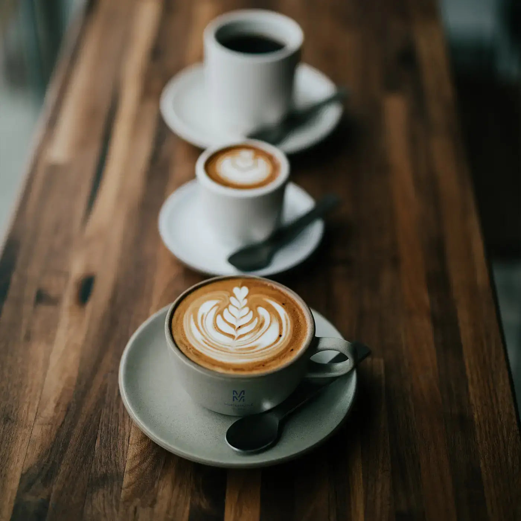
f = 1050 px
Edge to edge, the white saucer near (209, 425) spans 142 mm.
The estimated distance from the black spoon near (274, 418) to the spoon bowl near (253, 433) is 17 mm.
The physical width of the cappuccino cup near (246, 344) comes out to 88 mm.
